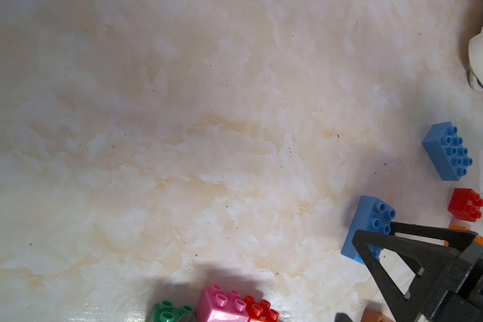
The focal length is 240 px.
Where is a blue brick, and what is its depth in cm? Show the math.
Location: (448, 155)
Opposite edges: (433, 125), (461, 177)
Size in the image = √((461 - 433)² + (177 - 125)²) = 59 px
Actual size ≈ 6.9 cm
Depth = focal length · actual size / size in the image = 240 · 6.9 / 59 = 28.1 cm
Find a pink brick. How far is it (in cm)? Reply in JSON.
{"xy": [222, 315], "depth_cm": 16.7}
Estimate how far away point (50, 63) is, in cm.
14.5
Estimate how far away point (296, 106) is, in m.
0.215
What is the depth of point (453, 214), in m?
0.324
